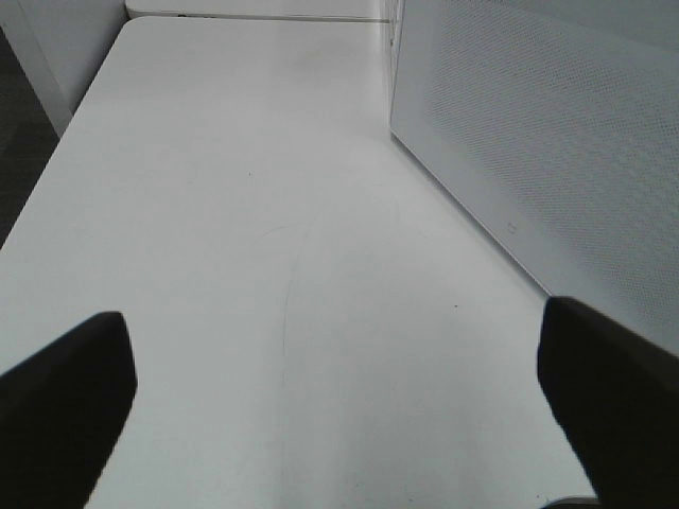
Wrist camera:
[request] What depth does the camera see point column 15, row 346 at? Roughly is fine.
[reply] 0.39 meters
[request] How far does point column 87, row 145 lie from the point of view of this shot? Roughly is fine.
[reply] 0.54 meters
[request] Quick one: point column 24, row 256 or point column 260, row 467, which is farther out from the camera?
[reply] Point column 24, row 256
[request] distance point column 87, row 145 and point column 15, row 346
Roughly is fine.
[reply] 0.23 meters
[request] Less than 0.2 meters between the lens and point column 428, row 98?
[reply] Nope
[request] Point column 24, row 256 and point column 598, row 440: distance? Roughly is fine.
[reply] 0.47 meters
